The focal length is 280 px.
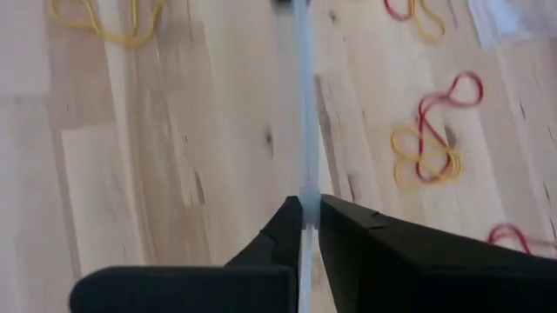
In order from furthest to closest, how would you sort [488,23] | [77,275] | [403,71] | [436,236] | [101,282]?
[488,23], [403,71], [77,275], [436,236], [101,282]

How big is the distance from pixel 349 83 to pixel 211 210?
0.588 feet

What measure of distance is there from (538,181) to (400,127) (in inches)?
6.65

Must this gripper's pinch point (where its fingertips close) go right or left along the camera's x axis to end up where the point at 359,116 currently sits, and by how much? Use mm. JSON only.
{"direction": "right", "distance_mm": 69}

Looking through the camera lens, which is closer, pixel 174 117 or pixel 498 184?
pixel 174 117

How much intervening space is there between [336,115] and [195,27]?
15.6cm

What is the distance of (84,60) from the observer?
9.54 inches

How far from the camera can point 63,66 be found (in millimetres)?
239

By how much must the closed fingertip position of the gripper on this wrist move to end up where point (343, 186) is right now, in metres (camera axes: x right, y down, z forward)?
(0.050, 0.008, 0.158)

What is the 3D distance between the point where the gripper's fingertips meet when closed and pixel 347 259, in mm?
49

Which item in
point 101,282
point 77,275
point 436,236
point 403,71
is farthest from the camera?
point 403,71

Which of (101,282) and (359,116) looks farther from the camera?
(359,116)

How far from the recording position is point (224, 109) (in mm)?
257

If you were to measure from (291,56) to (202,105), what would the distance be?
97mm

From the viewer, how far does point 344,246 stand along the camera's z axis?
6.7 cm

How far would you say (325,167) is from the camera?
10.49 inches

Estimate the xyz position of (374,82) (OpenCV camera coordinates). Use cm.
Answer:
(9.6, -7.7, 28.4)

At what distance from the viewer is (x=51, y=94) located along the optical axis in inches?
9.27

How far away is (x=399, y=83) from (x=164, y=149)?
237 mm

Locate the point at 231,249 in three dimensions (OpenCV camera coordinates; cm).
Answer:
(-4.2, 7.9, 24.5)

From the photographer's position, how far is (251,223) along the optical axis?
250mm

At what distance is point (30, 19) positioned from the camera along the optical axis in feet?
0.784

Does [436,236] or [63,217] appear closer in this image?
[436,236]

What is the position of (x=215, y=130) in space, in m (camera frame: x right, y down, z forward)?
(-0.058, -0.025, 0.254)

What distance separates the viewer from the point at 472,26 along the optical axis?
0.309 m

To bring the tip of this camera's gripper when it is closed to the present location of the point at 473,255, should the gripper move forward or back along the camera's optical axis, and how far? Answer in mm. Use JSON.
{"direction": "back", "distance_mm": 59}

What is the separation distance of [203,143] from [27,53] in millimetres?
164
